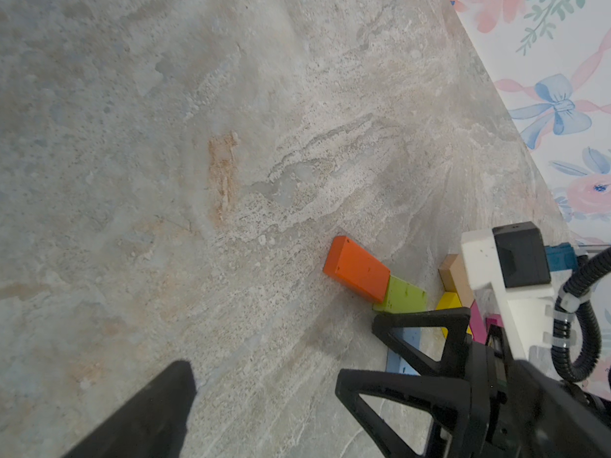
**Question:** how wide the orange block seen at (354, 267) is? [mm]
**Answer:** 29 mm.

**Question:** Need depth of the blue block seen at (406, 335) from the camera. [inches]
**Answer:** 11.4 in.

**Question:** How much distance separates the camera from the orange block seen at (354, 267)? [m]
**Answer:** 0.253 m.

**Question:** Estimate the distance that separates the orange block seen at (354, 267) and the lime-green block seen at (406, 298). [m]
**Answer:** 0.071 m.

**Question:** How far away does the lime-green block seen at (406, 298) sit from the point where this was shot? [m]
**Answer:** 0.293 m.

